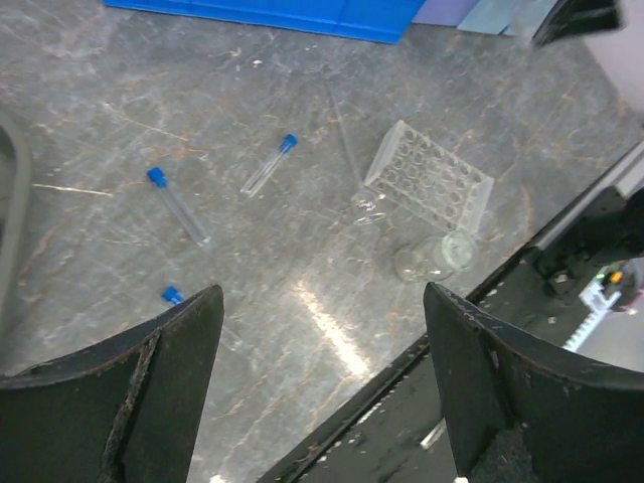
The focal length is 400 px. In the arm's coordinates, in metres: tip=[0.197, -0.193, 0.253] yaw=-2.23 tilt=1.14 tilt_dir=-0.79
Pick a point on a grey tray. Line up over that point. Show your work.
Grey tray: at (14, 151)
Spot straight below the gripper: (257, 321)
Gap right in the image ≈ -0.192 m
Gap up in the image ≈ 0.120 m
Image right, in the arm's axes = (cos(yaw), sin(yaw)) = (cos(-2.23), sin(-2.23)) = (-0.612, -0.790)
Image up, in the arm's axes = (-sin(yaw), cos(yaw)) = (0.790, -0.612)
Move = gap right × image right + gap up × image up = -0.192 × (-0.612, -0.790) + 0.120 × (0.790, -0.612) = (0.212, 0.078) m
Goal = tip + move = (0.197, -0.193) + (0.212, 0.078) = (0.409, -0.115) m
Distance to move = √(0.212² + 0.078²) = 0.226 m
Lined up to begin with (within 0.02 m)? 0.226 ≥ 0.02, so no
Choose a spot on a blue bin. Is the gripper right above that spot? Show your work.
Blue bin: at (378, 20)
Spot straight below the gripper: (257, 321)
Gap right in the image ≈ 0.123 m
Gap up in the image ≈ 0.342 m
Image right, in the arm's axes = (cos(yaw), sin(yaw)) = (cos(-2.23), sin(-2.23)) = (-0.612, -0.790)
Image up, in the arm's axes = (-sin(yaw), cos(yaw)) = (0.790, -0.612)
Move = gap right × image right + gap up × image up = 0.123 × (-0.612, -0.790) + 0.342 × (0.790, -0.612) = (0.195, -0.306) m
Goal = tip + move = (0.197, -0.193) + (0.195, -0.306) = (0.392, -0.499) m
Distance to move = √(0.195² + (-0.306)²) = 0.363 m
Lined up (within 0.02 m)? 0.363 ≥ 0.02, so no
